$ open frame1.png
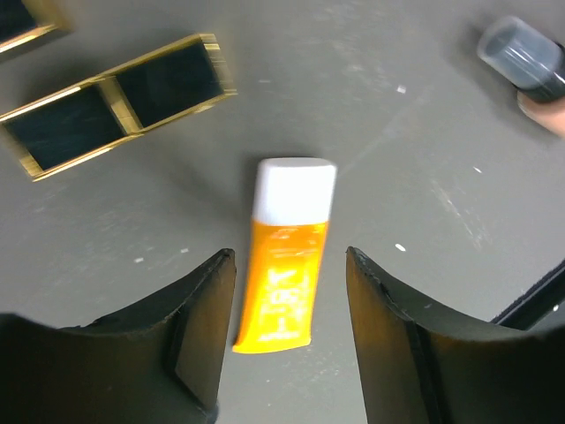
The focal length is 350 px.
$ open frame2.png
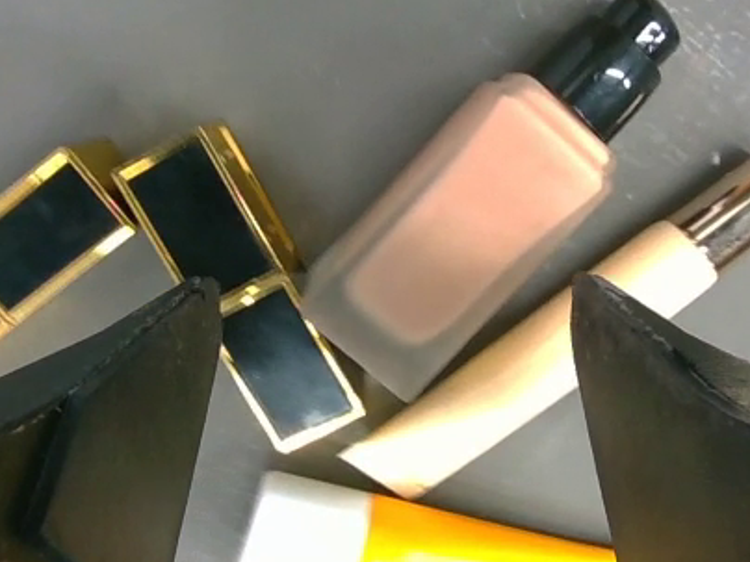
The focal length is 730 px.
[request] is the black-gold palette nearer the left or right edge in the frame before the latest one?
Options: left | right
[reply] left
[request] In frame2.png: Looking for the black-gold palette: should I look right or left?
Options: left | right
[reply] left
